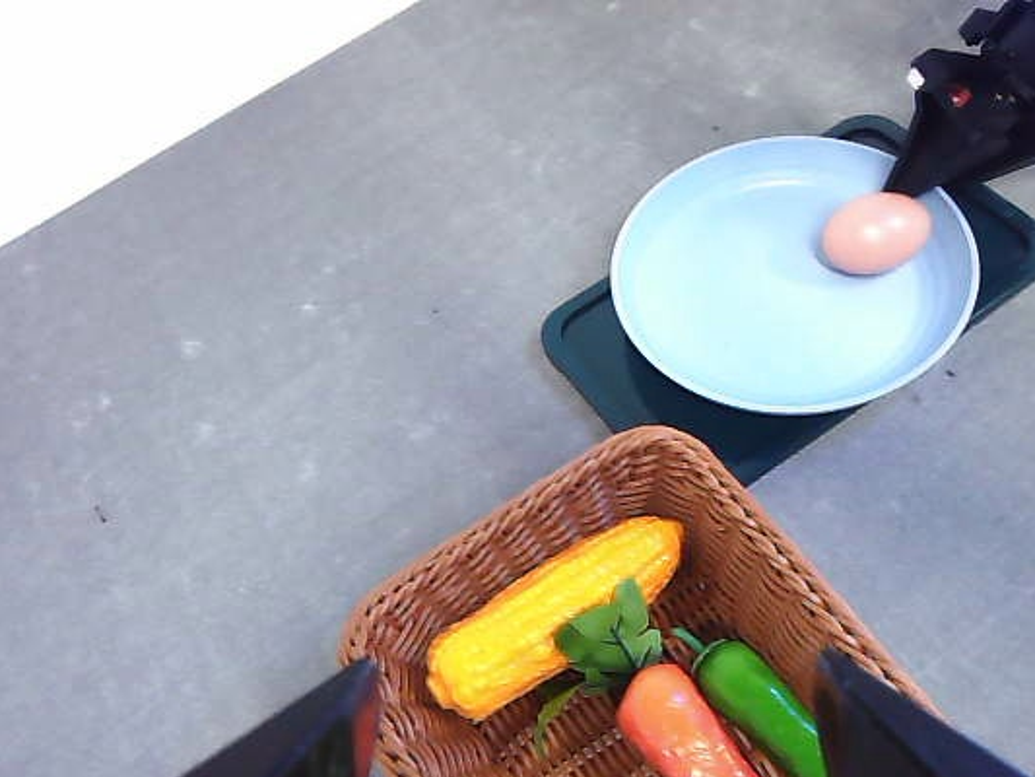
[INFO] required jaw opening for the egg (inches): 2.3
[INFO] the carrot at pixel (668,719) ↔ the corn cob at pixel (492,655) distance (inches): 3.2
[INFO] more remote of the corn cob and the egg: egg
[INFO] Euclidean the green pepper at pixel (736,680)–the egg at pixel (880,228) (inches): 10.9
